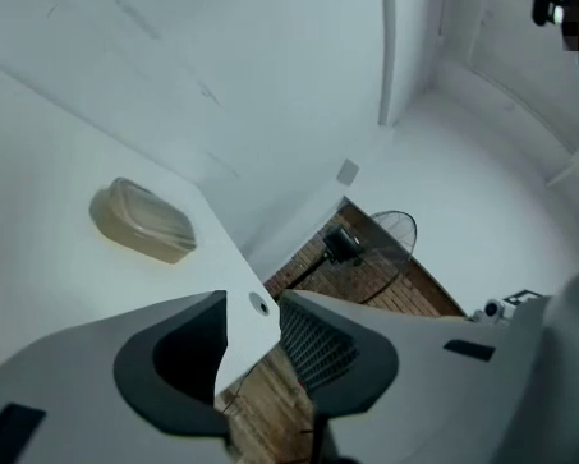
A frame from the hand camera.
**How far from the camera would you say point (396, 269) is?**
Approximately 158.5cm.

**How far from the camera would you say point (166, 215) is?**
Approximately 29.0cm.

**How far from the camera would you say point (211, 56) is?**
Approximately 36.6cm.

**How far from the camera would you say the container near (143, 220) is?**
Approximately 22.8cm.

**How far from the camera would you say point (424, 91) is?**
Approximately 158.3cm.

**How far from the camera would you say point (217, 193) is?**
Approximately 80.4cm.

